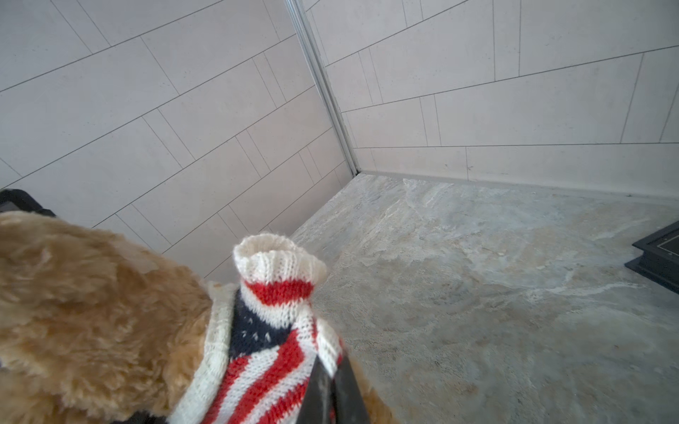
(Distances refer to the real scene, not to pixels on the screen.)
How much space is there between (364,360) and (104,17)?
0.794 m

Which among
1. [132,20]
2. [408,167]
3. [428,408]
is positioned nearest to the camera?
[428,408]

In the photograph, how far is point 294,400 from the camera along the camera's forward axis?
10.4 centimetres

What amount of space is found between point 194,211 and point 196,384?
60.8cm

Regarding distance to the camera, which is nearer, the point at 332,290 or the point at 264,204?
the point at 332,290

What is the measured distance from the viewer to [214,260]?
69.9 cm

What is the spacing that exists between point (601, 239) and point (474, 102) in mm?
312

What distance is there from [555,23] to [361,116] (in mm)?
454

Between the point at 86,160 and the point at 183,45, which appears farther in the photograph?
the point at 183,45

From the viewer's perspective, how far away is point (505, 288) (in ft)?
1.184

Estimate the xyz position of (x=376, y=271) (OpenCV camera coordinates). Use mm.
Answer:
(101, 84, 493)

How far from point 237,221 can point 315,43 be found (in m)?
0.546

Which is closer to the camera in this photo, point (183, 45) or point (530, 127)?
point (530, 127)

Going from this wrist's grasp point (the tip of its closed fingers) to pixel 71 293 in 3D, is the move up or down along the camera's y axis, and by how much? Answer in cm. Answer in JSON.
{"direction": "up", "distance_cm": 2.4}

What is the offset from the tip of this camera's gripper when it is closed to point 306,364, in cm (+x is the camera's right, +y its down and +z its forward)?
(-0.8, 0.6, 1.1)

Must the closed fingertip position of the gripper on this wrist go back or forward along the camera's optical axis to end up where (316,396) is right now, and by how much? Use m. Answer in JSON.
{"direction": "back", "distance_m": 0.026}

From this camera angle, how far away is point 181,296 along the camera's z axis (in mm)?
143

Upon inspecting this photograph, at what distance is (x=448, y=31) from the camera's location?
0.453 metres

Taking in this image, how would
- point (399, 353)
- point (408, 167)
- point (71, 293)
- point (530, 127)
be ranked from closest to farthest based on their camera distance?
point (71, 293)
point (399, 353)
point (530, 127)
point (408, 167)

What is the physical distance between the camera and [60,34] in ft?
1.508

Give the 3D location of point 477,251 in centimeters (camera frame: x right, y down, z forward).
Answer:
(26.9, 3.9, 42.6)

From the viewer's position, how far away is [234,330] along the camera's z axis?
13.3 centimetres

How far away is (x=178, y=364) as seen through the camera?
129 mm

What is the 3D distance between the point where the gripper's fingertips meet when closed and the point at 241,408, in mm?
58

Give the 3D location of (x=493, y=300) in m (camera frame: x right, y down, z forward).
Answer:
(0.249, 0.101, 0.356)

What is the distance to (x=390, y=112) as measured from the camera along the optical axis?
0.656m

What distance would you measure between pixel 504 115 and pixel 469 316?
1.235ft
